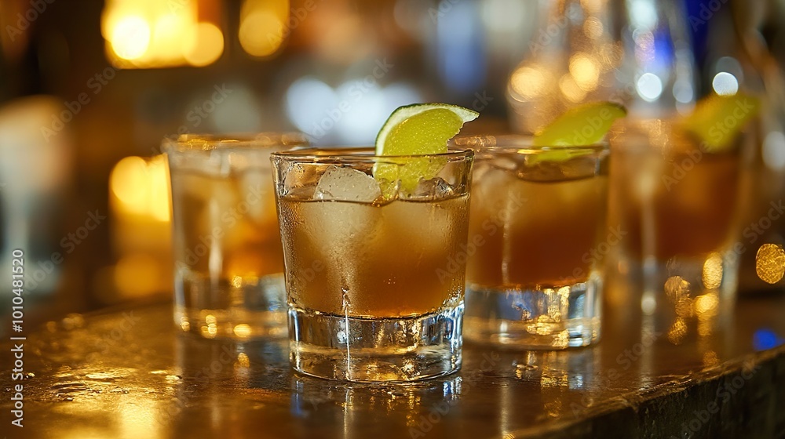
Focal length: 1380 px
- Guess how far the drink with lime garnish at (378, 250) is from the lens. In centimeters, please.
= 55.4
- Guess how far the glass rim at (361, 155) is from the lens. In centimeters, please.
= 58.0
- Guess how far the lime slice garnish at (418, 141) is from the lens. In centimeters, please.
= 56.4
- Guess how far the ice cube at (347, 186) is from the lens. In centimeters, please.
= 55.0
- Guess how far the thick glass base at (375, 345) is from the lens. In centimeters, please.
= 54.9
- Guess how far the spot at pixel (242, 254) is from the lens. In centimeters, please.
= 65.0
